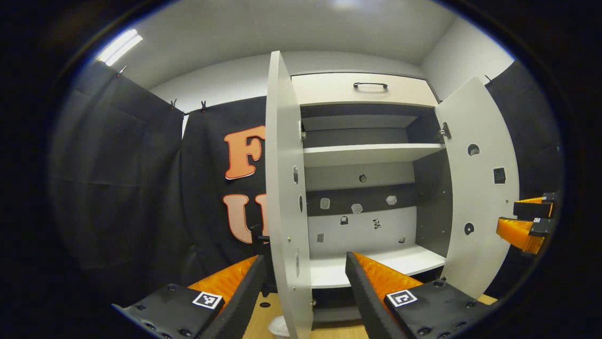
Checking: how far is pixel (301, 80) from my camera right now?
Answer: About 49.6cm.
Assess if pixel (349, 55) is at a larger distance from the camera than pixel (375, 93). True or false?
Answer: True.
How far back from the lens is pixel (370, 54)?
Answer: About 143.4cm.
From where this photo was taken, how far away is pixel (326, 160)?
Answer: About 57.6cm.
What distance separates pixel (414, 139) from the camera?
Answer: About 62.6cm.
